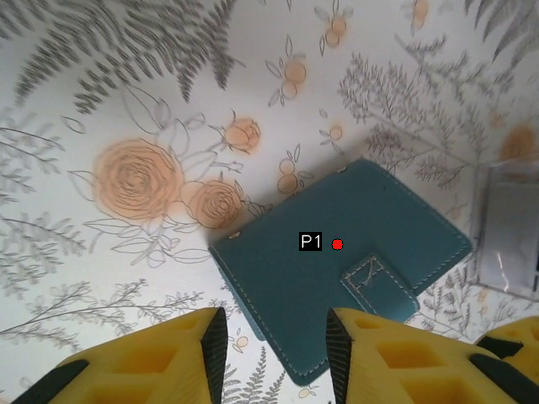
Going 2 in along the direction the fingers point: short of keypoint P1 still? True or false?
True.

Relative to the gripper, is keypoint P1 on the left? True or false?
False.

